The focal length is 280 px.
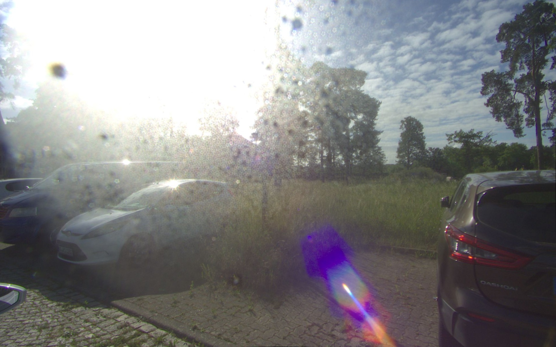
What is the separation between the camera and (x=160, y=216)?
215 inches

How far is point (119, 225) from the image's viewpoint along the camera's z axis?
481 cm

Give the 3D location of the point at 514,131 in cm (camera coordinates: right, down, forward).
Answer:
(3033, -589, 3655)

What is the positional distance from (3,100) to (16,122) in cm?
1843

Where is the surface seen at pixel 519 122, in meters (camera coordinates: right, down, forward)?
(30.92, -6.96, 36.41)

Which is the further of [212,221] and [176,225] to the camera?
[212,221]

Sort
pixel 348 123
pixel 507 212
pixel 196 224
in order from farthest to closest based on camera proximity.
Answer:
pixel 348 123
pixel 196 224
pixel 507 212

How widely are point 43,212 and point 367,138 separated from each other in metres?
44.4

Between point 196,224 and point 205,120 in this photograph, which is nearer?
point 196,224

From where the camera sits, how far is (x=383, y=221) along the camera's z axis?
22.3 feet

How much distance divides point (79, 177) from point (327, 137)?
54977 mm

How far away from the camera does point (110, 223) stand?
4.84 meters

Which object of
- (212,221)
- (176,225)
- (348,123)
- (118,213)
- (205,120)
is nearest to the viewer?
(118,213)

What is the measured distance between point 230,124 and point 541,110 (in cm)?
5253

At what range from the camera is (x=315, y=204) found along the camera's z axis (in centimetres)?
697

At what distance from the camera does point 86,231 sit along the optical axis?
4.69 meters

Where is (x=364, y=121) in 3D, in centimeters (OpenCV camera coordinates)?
(1478, -945, 4900)

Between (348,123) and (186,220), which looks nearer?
(186,220)

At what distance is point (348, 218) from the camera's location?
7.14 meters

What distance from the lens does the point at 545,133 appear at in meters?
34.2

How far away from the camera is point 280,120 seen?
18265 mm

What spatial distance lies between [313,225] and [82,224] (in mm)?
4236

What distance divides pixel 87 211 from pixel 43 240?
51.7 inches
